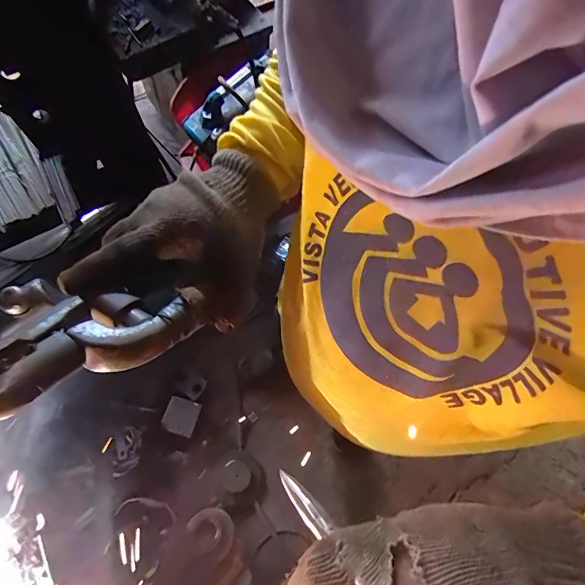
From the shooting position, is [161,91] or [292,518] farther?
[161,91]

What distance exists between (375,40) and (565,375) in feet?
0.594

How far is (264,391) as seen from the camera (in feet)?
4.047

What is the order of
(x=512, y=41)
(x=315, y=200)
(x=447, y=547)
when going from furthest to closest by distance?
(x=315, y=200), (x=447, y=547), (x=512, y=41)

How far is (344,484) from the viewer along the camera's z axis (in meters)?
1.133

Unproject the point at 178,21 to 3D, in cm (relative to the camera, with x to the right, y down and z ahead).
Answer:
(-21.9, -51.9, 71.3)

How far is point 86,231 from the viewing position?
134.5 centimetres

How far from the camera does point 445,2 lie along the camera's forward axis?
0.151 m

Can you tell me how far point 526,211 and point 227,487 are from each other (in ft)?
3.700

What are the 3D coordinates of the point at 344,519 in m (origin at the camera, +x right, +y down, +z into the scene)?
(0.150, 0.648, 1.064)

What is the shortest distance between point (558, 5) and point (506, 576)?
0.196 meters

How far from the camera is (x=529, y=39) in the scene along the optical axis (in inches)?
4.45

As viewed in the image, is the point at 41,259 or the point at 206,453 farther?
the point at 41,259

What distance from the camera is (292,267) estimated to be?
32.4 cm

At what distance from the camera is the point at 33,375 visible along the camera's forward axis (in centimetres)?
19.9

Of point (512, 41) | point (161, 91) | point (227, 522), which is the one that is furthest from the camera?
point (161, 91)

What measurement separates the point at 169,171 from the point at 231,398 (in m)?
0.818

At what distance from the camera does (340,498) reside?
110.7 centimetres

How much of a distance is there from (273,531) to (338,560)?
3.585 feet

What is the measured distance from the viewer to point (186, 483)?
1027 millimetres

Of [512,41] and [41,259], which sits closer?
[512,41]

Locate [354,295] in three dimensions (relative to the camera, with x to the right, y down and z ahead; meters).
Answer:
(0.044, 0.002, 0.264)

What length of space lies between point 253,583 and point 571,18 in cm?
125.2
